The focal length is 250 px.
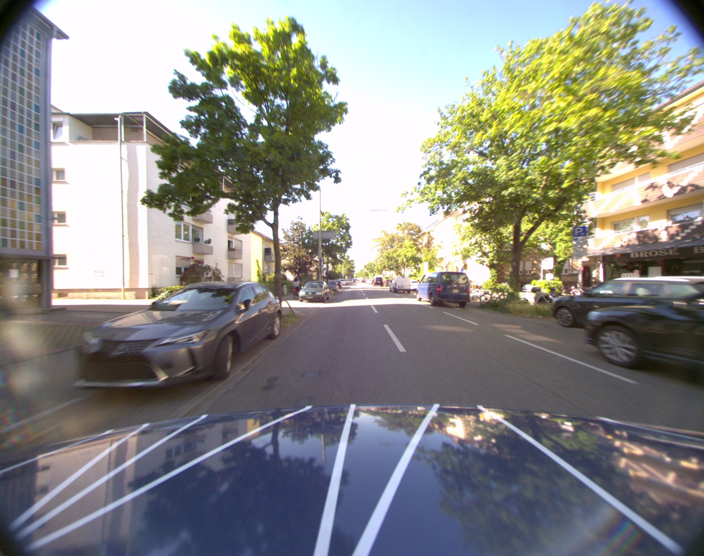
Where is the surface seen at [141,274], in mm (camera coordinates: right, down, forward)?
(-13870, -417, 16172)

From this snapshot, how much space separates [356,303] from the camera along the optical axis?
1563cm

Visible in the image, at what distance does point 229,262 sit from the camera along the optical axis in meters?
27.0

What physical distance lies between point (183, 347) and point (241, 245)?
1164 inches

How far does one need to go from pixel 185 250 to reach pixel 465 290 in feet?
68.1

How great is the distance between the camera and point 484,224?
11.4 metres

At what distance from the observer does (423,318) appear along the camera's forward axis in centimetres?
950

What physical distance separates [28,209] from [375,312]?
1517 centimetres

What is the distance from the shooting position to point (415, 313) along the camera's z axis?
1088cm

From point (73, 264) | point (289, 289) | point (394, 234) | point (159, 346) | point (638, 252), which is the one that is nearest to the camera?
point (159, 346)

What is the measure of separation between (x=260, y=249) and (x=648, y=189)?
38295mm

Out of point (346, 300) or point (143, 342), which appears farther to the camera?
point (346, 300)

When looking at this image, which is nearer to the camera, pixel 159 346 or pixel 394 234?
pixel 159 346

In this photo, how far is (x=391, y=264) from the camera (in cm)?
5082

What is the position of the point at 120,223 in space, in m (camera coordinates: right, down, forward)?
(-15.10, -3.73, 16.04)

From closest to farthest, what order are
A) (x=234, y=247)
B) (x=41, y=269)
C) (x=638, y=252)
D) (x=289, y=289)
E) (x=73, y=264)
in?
1. (x=41, y=269)
2. (x=638, y=252)
3. (x=73, y=264)
4. (x=289, y=289)
5. (x=234, y=247)

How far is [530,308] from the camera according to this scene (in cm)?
1022

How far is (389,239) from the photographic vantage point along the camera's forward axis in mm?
55536

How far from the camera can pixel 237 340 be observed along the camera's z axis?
4286mm

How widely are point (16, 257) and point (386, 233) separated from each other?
5277 centimetres

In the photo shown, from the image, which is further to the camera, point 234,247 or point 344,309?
point 234,247

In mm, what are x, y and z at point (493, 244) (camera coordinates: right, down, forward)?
(14482, -3758, 25575)

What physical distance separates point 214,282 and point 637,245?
29.5 m
